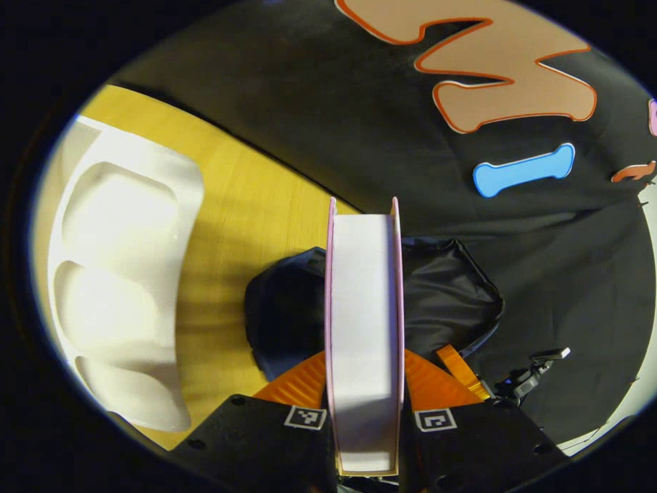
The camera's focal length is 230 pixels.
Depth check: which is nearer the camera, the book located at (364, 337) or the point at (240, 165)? book located at (364, 337)
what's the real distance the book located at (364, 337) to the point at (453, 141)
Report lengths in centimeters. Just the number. 40.5
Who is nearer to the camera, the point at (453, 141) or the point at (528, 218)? point at (453, 141)
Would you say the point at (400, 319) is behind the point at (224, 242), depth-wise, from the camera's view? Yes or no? no
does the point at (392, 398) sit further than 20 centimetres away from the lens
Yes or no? no
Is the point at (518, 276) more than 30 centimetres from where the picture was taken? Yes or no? yes
